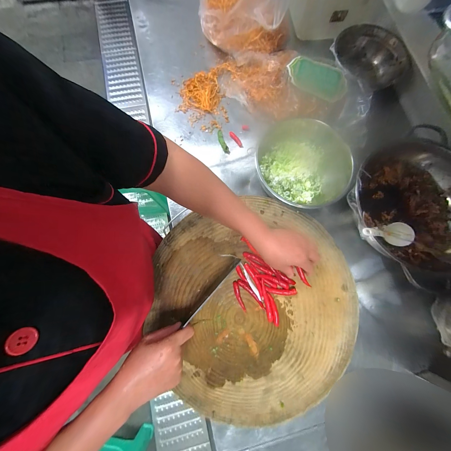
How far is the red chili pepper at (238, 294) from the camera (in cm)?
41.6
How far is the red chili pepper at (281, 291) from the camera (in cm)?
41.9
